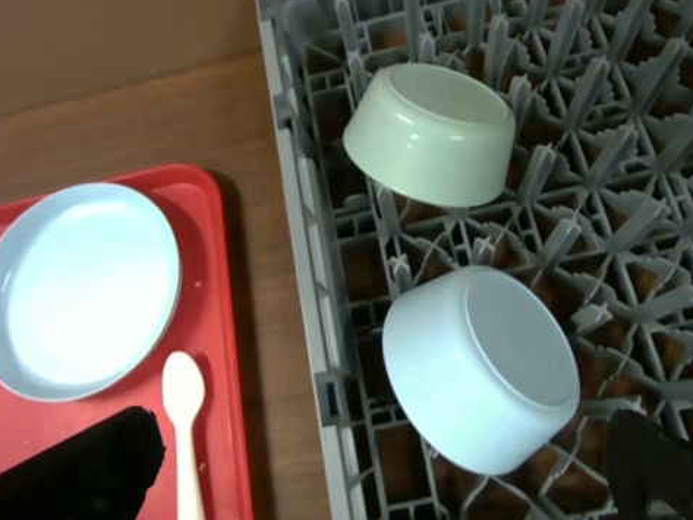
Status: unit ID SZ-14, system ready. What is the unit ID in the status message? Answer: SZ-14
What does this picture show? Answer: It shows a gray dish rack holding two upside-down bowls, next to a red tray with a pale blue dish and a white spoon on it.
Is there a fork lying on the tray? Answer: No, there isn't.
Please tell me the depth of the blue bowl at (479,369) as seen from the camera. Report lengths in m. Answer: 0.222 metres
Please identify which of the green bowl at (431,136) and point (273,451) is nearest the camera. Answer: the green bowl at (431,136)
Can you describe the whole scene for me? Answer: A gray plastic dish rack with rows of pegs sits on a brown wood-look surface, holding a pale green bowl and a pale blue bowl turned over. To its left is a red tray with a round pale blue dish and a white spoon. Dark gripper parts show at the lower corners of the view.
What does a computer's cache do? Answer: It keeps frequently used data close at hand so the computer can get to it faster.
